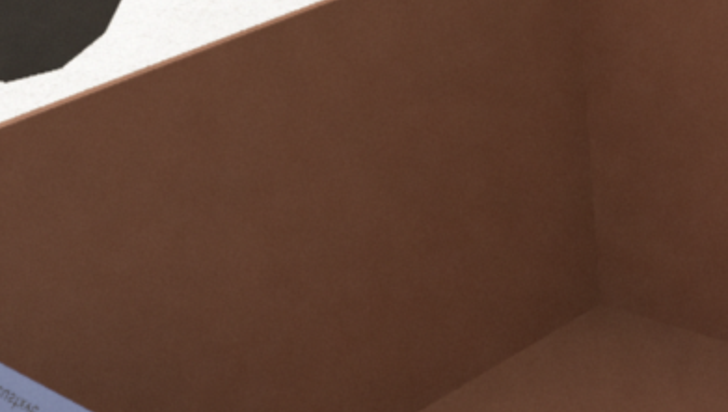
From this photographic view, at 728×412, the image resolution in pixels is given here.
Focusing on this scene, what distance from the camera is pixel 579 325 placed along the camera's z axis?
2.584 ft

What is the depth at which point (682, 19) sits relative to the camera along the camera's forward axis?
71.9 cm

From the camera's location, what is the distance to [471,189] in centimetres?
73.2

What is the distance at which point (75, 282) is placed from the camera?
24.01 inches

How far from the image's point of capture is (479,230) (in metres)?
0.74

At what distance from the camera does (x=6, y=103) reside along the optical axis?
3.738 ft

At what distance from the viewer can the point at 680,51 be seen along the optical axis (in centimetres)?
72.5

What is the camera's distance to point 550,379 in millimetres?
748

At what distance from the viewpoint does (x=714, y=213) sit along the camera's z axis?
741 mm

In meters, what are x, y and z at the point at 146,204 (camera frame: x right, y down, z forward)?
(-0.069, -0.001, 0.623)
